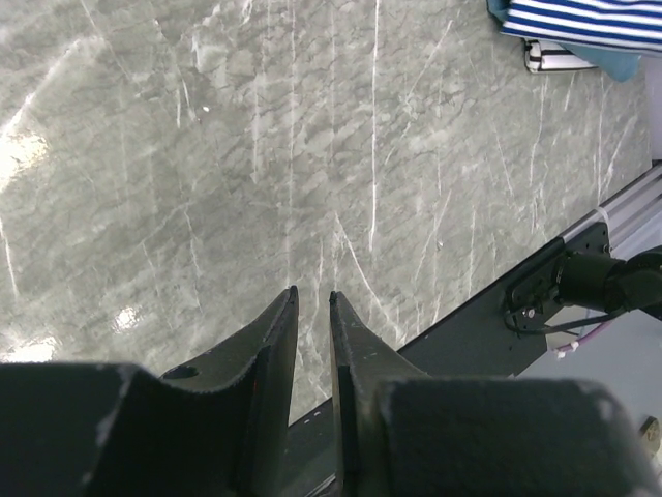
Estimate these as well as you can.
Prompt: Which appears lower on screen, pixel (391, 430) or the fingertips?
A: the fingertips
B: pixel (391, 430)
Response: B

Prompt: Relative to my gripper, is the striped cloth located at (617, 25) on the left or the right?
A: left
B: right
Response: B

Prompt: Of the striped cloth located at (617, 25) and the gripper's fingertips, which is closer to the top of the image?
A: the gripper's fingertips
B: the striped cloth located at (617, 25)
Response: B

